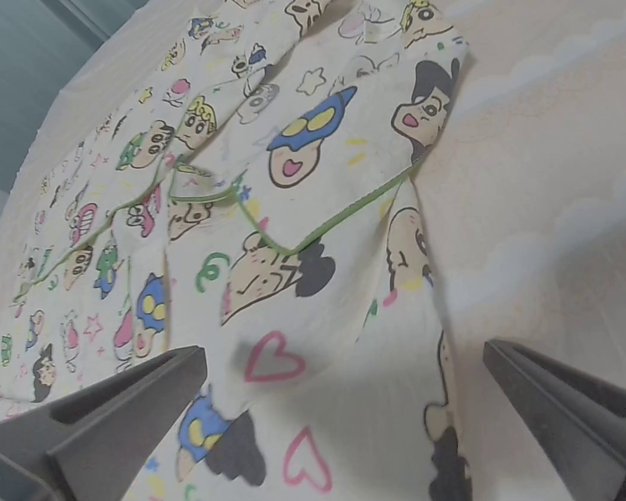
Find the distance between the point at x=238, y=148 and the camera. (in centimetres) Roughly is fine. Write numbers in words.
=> nineteen centimetres
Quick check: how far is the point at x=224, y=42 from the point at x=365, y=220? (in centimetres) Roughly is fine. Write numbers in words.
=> twenty-six centimetres
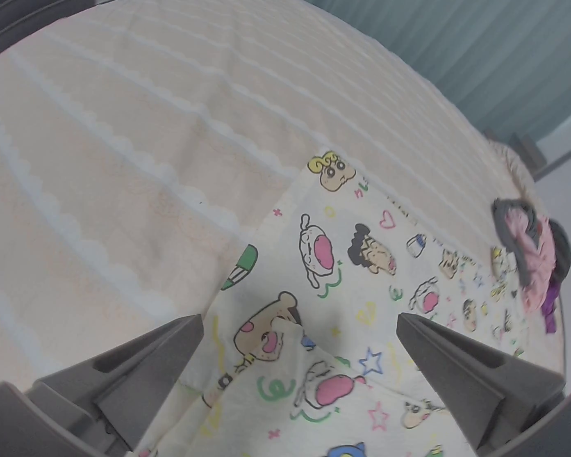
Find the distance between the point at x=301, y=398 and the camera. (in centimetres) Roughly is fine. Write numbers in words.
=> twelve centimetres
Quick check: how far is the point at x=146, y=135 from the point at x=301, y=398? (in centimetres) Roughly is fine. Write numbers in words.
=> twenty-three centimetres
